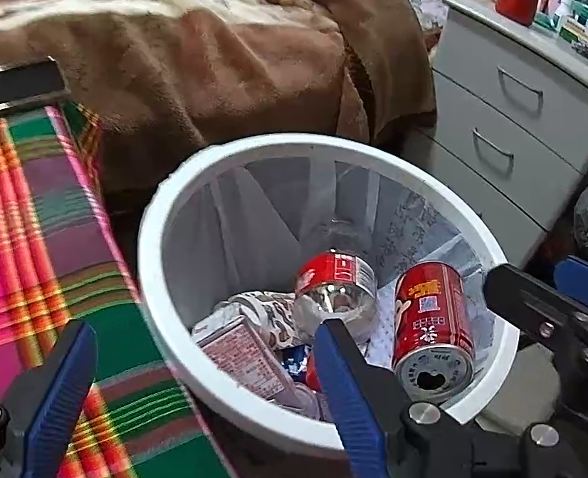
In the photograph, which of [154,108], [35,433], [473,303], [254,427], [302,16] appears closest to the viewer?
[35,433]

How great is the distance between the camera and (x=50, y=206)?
23.8cm

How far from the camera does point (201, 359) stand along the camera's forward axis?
0.614 ft

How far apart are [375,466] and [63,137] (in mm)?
307

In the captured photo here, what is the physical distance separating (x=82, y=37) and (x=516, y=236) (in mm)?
837

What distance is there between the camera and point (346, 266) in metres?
0.30

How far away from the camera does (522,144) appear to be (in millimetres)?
725

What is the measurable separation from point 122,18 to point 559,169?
76.7cm

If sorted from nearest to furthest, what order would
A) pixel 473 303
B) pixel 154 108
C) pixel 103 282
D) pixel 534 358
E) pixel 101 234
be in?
pixel 103 282, pixel 101 234, pixel 473 303, pixel 154 108, pixel 534 358

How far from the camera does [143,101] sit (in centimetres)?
53.8

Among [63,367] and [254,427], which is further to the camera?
[254,427]

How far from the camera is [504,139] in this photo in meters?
0.75

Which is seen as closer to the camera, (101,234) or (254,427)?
(254,427)

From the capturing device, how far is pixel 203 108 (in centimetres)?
58.8

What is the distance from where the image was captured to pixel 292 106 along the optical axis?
2.214 feet

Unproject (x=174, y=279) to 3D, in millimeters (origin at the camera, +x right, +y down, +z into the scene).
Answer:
(-68, 24, 246)

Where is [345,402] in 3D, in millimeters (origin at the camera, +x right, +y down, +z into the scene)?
(13, 37, 94)

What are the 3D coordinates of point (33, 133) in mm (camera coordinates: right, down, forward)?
(-191, -78, 277)

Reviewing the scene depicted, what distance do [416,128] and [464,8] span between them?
0.920ft

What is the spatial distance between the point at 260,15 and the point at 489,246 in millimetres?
595

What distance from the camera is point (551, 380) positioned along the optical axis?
2.694 feet

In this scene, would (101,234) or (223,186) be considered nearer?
(101,234)

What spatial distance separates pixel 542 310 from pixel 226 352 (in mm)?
160
